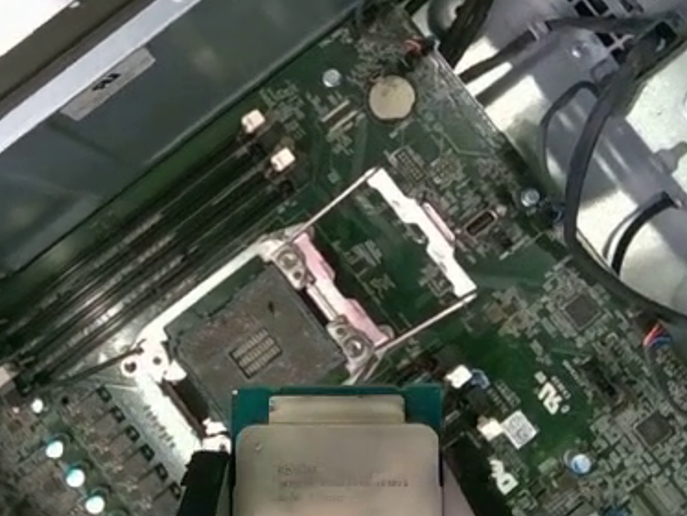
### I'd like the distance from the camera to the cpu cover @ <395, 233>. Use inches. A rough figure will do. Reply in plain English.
In this image, the depth of the cpu cover @ <395, 233> is roughly 13 in.

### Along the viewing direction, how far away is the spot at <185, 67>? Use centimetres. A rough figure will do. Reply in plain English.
Looking through the camera, the spot at <185, 67> is about 24 cm away.

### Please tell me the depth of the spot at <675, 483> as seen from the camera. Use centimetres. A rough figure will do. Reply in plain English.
The spot at <675, 483> lies at roughly 33 cm from the camera.

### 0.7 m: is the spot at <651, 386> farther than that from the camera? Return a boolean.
false

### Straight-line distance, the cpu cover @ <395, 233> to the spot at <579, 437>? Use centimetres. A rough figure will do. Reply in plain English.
The distance separating the cpu cover @ <395, 233> and the spot at <579, 437> is roughly 12 cm.

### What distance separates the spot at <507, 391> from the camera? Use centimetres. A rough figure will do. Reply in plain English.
Looking through the camera, the spot at <507, 391> is about 32 cm away.

